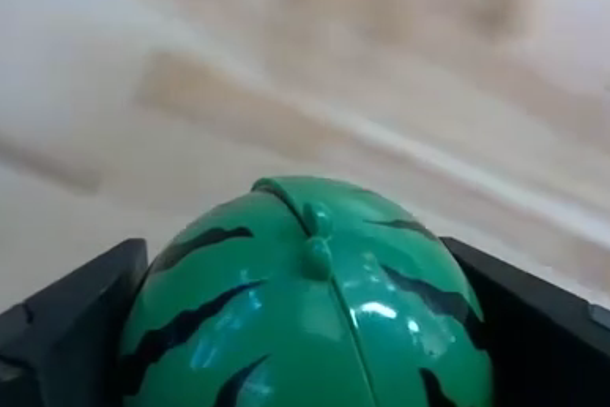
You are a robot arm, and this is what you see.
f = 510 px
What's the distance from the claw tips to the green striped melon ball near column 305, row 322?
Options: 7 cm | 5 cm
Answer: 5 cm
